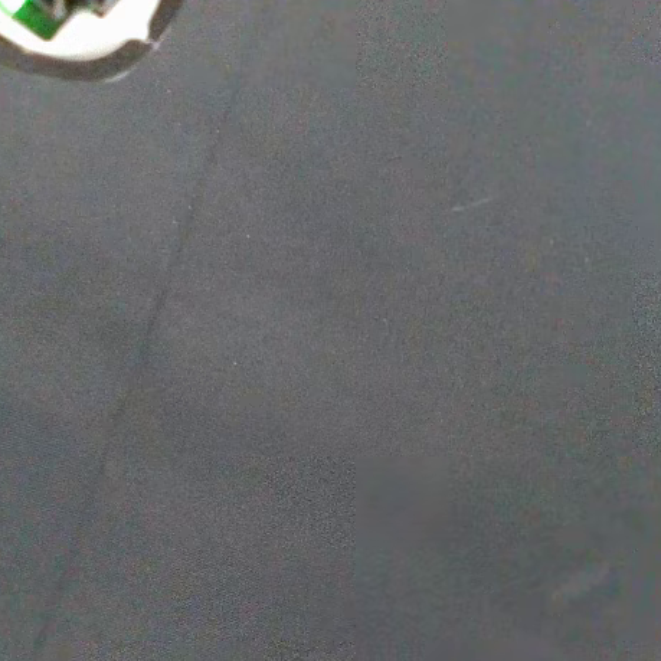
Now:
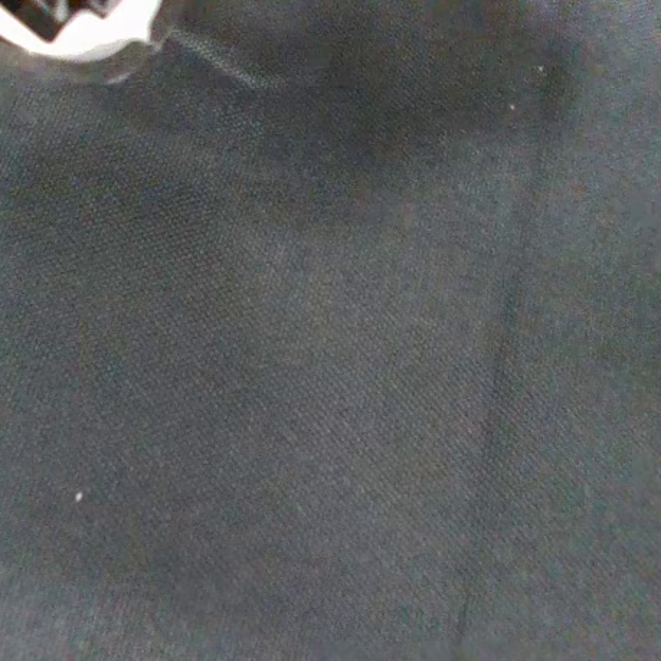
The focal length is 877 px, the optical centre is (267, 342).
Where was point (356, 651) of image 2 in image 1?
[78, 422]
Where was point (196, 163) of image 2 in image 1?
[33, 216]
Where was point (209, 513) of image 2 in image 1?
[24, 363]
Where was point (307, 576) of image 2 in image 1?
[62, 393]
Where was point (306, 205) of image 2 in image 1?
[80, 243]
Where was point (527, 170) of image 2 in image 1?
[180, 244]
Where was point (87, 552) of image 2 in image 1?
out of view
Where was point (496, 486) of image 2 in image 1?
[144, 370]
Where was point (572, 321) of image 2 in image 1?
[188, 310]
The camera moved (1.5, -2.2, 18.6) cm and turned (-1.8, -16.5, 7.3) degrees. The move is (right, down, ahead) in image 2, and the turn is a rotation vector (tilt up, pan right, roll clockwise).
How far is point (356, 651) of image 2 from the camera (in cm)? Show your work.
In image 1: (78, 422)
Lens distortion: small
Without the rotation = (78, 422) rotated by (1.8, 16.5, -7.3) degrees = (343, 400)
Disparity in y = 400 - 651 = -251 px
Pixels from centre = 400 - 342 = 58 px
Depth = (focal length * move down - pixels from centre * move ahead) / disparity = (877 * (-2.2) - 58 * 18.6) / (-251) = (-1929.4 - 1078.8) / (-251) = -3008.2 / (-251) = 12.0 cm
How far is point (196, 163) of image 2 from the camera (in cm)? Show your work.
In image 1: (33, 216)
Lens distortion: small
Without the rotation = (33, 216) rotated by (1.8, 16.5, -7.3) degrees = (275, 207)
Disparity in x = 275 - 196 = 79 px
Pixels from centre = 275 - 267 = 8 px
Depth = (focal length * move right - pixels from centre * move ahead) / disparity = (877 * 1.5 - 8 * 18.6) / 79 = (1315.5 - 148.8) / 79 = 1166.7 / 79 = 14.8 cm
